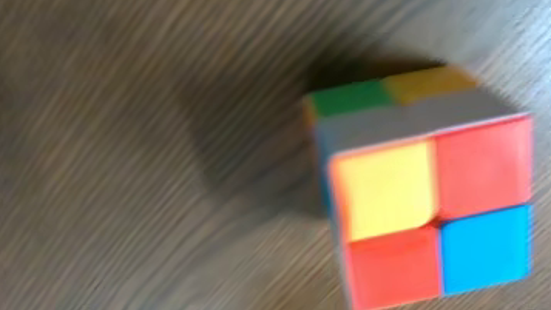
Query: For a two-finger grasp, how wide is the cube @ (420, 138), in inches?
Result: about 2.1 in
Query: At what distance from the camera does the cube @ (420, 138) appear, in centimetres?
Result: about 11.9 cm
